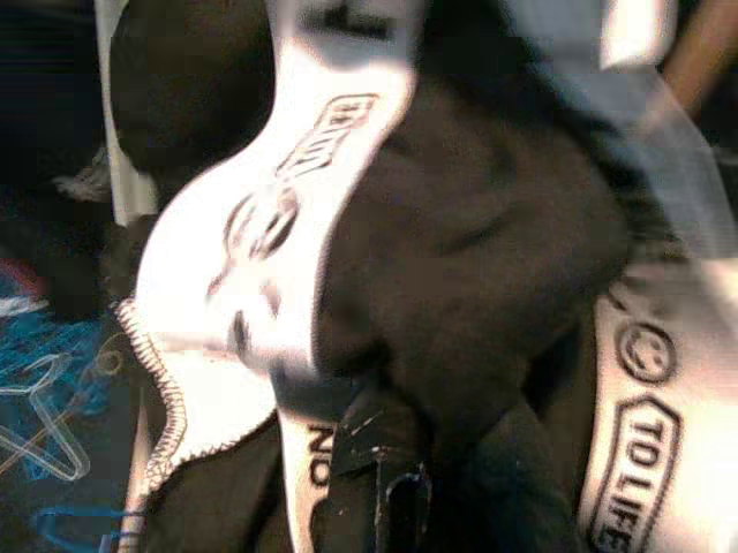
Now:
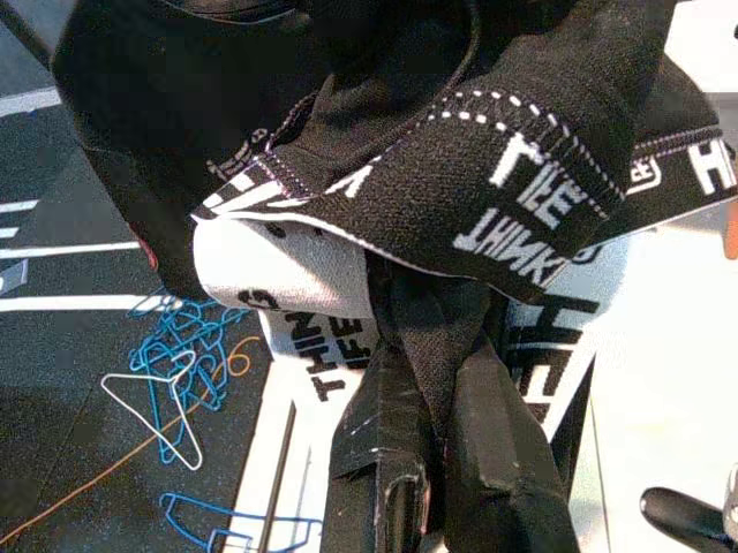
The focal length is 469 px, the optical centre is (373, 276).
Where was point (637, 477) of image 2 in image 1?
hidden
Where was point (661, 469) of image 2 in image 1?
hidden
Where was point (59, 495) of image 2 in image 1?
out of view
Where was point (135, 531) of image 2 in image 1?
out of view
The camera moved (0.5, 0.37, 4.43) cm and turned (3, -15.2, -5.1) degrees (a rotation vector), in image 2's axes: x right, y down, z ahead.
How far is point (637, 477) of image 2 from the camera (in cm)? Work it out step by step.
Same point in image 1: hidden, so can't triangulate
Estimated depth ≈ 71.2 cm
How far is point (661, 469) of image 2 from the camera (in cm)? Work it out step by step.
Same point in image 1: hidden, so can't triangulate
Estimated depth ≈ 71.0 cm
